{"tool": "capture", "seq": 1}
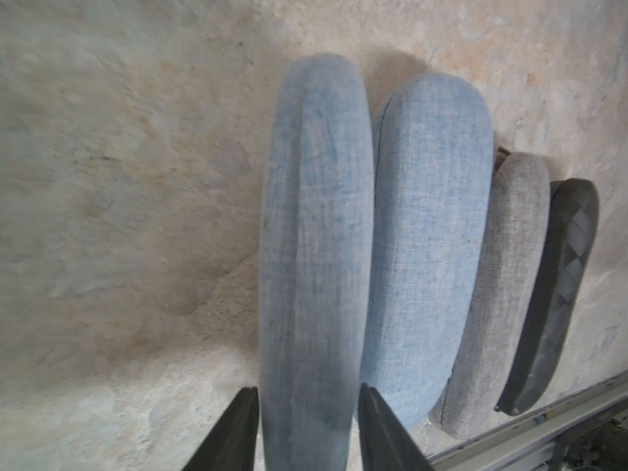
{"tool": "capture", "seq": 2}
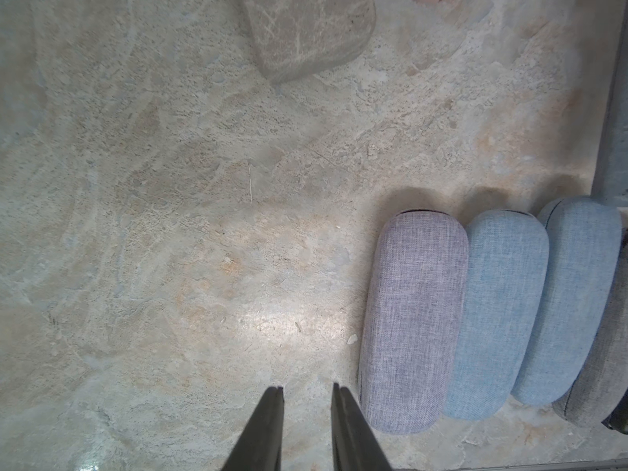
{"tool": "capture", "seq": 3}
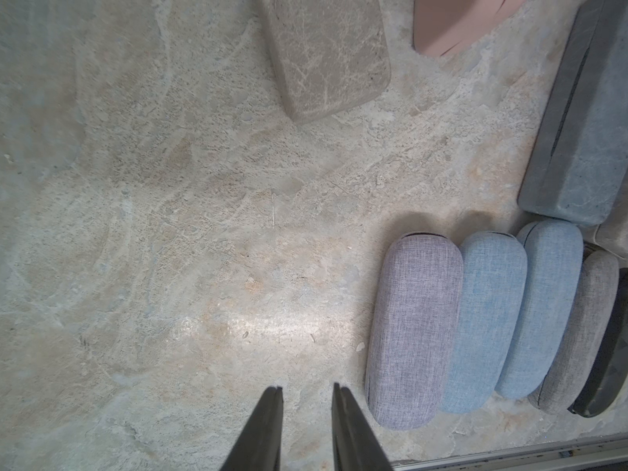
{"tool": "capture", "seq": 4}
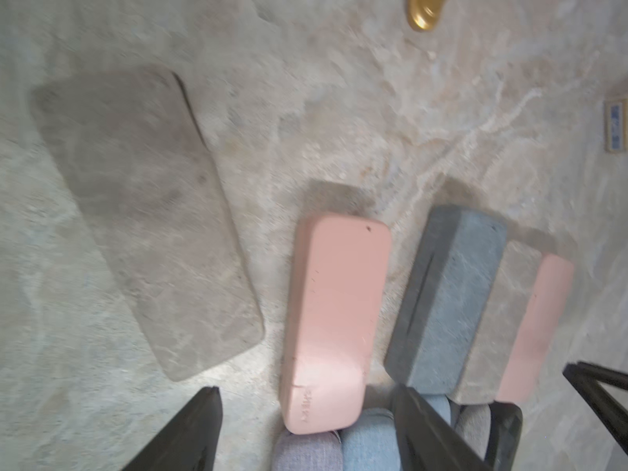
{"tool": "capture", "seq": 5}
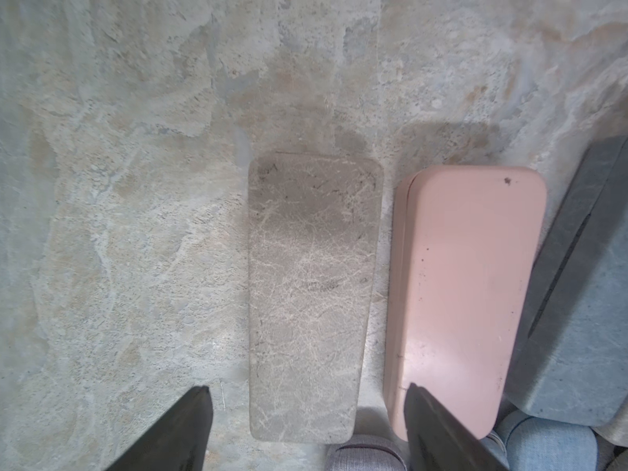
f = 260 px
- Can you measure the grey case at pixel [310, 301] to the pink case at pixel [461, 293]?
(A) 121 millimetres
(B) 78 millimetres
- (B) 78 millimetres
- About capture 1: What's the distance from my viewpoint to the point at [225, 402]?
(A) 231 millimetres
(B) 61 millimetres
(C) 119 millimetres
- (C) 119 millimetres
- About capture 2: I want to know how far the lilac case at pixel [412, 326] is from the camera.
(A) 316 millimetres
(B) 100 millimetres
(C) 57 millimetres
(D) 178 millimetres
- (D) 178 millimetres
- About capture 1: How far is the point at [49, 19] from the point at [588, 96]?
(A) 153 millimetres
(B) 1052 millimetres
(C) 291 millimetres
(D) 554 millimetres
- (C) 291 millimetres
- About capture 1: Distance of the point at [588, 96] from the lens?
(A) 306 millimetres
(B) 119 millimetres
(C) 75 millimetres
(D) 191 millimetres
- (D) 191 millimetres
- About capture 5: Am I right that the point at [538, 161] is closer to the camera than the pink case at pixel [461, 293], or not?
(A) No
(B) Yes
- (A) No
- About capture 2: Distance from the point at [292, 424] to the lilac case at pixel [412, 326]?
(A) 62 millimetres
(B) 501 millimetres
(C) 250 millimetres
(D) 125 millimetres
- (D) 125 millimetres
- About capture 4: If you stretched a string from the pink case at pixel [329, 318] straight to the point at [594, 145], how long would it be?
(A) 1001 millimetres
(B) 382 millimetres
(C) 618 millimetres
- (B) 382 millimetres
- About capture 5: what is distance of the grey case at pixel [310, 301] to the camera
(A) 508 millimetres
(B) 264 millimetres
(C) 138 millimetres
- (C) 138 millimetres
